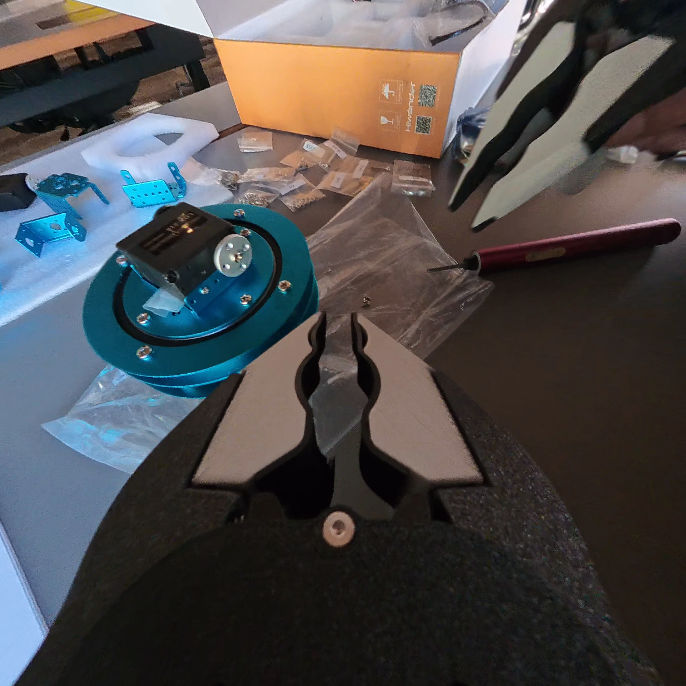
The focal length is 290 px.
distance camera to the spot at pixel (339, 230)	0.266 meters
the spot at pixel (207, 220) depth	0.136 meters
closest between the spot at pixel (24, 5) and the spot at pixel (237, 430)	the spot at pixel (237, 430)
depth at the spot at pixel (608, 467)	0.161 meters
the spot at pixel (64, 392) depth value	0.209 meters
